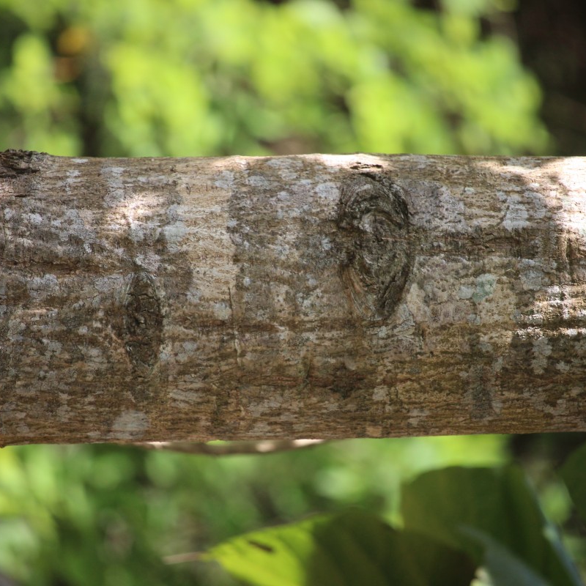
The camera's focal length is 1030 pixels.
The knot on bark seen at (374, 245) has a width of 2 cm.
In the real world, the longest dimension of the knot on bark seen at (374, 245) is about 5 cm.
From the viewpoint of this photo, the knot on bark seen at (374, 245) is 37 cm away.
